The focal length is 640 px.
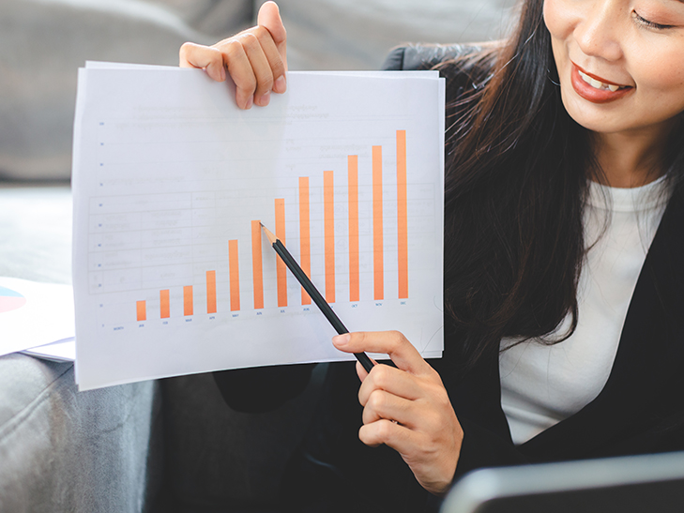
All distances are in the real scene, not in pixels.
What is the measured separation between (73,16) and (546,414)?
1061 millimetres

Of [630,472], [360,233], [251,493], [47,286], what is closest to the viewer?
[630,472]

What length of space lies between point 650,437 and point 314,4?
3.05ft

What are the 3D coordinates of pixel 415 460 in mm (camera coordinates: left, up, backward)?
(-64, -180, -570)

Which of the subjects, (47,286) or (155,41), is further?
(155,41)

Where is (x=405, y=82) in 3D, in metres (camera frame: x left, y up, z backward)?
(-0.06, 0.16, -0.59)

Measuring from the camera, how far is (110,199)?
50 centimetres

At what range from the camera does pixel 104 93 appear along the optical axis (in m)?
0.49

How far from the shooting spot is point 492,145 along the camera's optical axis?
782 millimetres

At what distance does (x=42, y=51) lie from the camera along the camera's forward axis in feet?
3.89

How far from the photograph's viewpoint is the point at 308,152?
57 centimetres

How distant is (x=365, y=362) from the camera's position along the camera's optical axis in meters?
0.57

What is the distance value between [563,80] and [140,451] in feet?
2.11

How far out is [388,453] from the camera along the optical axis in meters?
0.72

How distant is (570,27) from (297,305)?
421 millimetres

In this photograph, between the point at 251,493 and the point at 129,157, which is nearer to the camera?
the point at 129,157

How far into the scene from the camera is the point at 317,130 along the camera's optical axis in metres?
0.57

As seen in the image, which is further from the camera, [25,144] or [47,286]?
[25,144]

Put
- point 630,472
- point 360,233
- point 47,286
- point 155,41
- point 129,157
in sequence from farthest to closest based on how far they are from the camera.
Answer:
point 155,41, point 47,286, point 360,233, point 129,157, point 630,472

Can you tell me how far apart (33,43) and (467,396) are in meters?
1.01

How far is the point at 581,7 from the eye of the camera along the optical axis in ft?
2.21

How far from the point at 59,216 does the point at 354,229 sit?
64 cm

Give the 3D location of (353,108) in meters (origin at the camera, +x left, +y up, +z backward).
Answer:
(-0.01, 0.13, -0.57)
